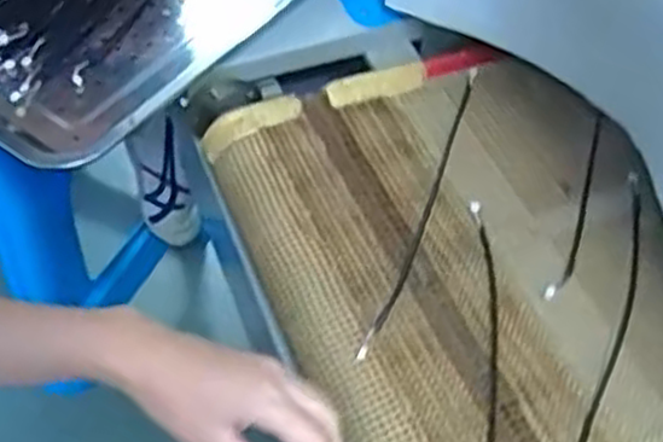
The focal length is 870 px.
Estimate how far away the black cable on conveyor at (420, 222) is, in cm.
62.5
